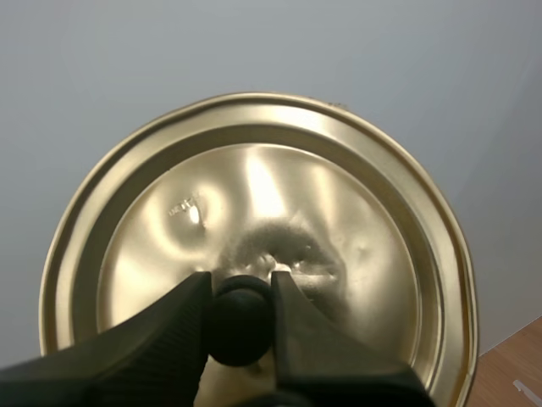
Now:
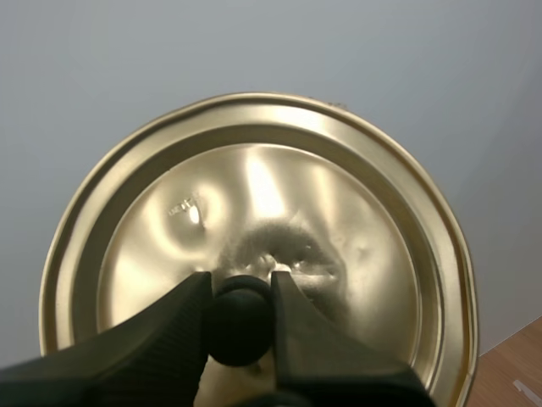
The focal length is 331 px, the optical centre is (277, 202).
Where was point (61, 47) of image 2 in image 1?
[61, 49]
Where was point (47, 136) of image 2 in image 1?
[47, 136]
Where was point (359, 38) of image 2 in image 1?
[358, 39]
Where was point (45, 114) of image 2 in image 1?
[45, 115]
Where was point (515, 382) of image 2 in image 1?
[514, 382]
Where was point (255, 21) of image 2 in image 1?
[254, 22]
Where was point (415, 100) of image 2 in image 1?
[414, 100]
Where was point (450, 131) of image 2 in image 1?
[450, 132]
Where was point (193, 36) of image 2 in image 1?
[193, 37]
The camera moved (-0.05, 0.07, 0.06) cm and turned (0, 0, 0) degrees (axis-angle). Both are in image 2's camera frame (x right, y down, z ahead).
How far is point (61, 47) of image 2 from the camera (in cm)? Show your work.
In image 1: (61, 49)
Lens distortion: small
Corrected for the turn = (61, 49) rotated by (0, 0, 0) degrees = (61, 49)
Parallax in y = 49 − 47 = 2 px, too small to triangulate
Depth by eye ≈ 26.3 cm
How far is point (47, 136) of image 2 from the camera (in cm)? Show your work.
In image 1: (47, 136)
Lens distortion: small
Corrected for the turn = (47, 136) rotated by (0, 0, 0) degrees = (47, 136)
Parallax in x = 47 − 47 = 0 px, too small to triangulate
Depth by eye ≈ 27.8 cm
